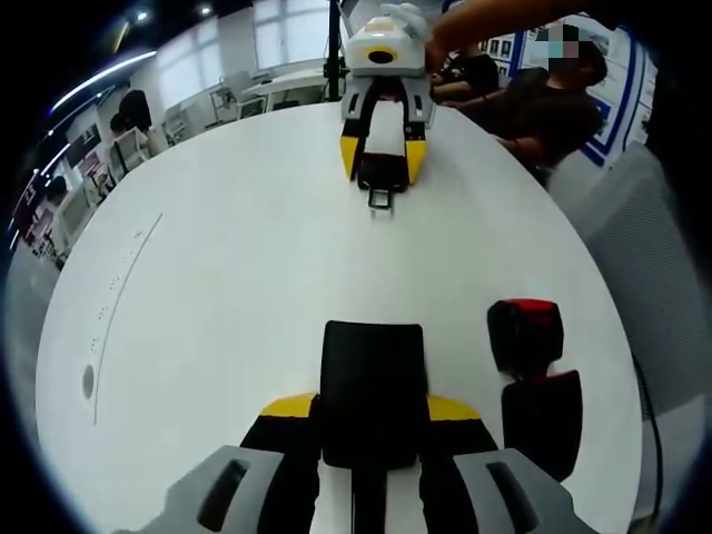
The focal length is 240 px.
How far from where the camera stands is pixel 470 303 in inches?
6.10

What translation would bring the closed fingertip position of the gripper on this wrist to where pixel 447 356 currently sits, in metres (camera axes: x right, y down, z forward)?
(0.047, -0.013, 0.019)

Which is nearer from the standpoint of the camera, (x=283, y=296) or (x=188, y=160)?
(x=283, y=296)

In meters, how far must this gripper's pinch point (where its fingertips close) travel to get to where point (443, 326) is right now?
0.064

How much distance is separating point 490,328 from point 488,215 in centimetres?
13.0

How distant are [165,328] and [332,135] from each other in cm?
34.8

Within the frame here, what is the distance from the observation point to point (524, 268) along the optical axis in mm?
172

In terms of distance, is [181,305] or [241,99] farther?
[241,99]

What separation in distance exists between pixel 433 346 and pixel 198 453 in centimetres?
17.4

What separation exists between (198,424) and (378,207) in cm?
22.5

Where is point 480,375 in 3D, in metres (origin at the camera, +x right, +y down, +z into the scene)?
(0.072, 0.058, 0.127)

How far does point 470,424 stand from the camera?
71mm

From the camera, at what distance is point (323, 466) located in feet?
0.325

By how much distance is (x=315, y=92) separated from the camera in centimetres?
187.6

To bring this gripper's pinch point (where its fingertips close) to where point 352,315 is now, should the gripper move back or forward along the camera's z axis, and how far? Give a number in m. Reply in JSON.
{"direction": "forward", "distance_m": 0.035}

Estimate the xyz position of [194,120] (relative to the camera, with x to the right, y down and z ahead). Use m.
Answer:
(-3.088, -2.936, 2.599)

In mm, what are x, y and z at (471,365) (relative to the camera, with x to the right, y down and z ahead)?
(66, 51, 131)

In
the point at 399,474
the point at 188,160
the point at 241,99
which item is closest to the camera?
the point at 399,474

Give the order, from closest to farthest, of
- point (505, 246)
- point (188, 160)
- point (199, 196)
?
point (505, 246)
point (199, 196)
point (188, 160)

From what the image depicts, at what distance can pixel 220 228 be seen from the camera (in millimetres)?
202

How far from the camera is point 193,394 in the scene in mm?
116

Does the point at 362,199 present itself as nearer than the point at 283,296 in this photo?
No

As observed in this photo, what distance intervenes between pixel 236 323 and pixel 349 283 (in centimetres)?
8.7

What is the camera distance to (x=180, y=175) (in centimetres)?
29.7

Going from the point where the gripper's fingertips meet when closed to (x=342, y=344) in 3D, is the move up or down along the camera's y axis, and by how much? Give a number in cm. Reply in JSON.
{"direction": "up", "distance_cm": 3.0}

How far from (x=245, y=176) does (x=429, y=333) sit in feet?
0.943

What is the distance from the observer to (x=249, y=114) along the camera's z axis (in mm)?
1569
